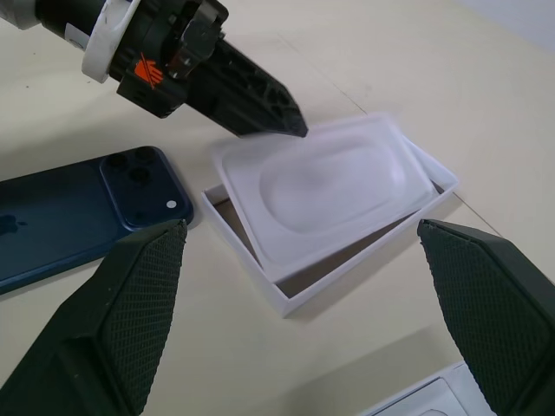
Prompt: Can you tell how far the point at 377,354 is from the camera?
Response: Approx. 17.9 cm

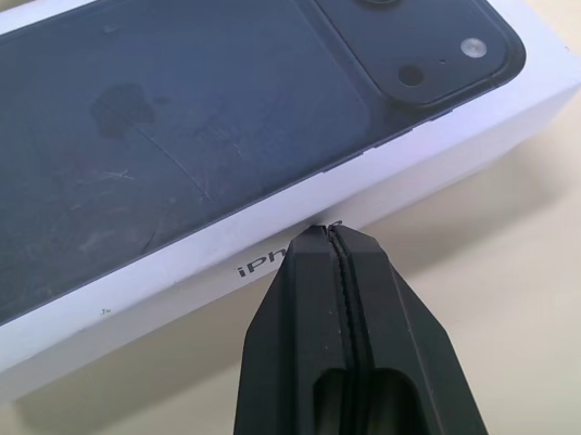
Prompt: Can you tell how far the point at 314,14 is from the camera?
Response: Approx. 10.6 cm

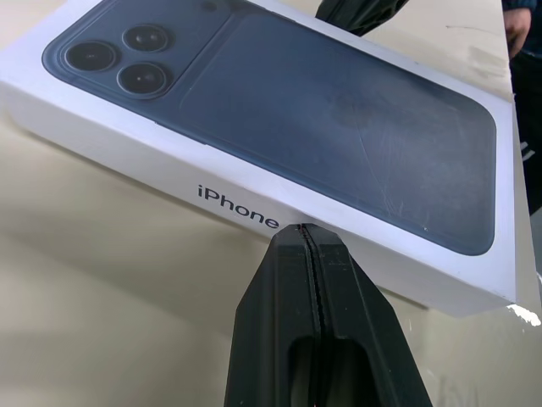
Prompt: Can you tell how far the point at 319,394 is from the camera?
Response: Approx. 6.1 cm

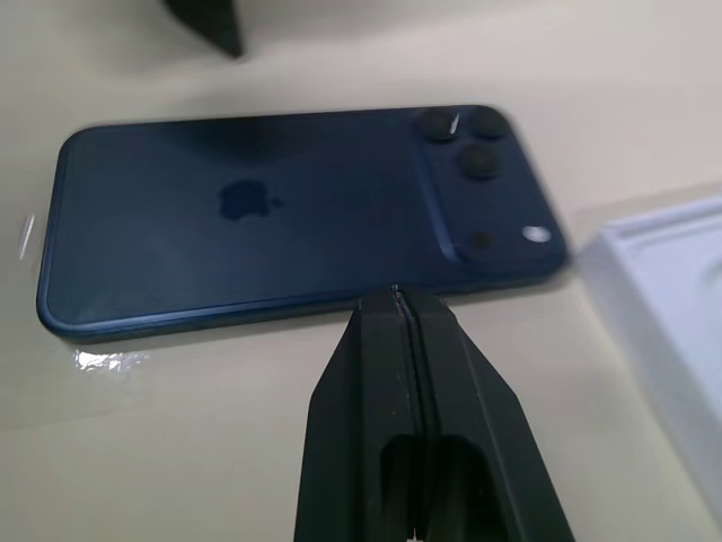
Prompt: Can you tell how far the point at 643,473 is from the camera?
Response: Approx. 11.8 cm

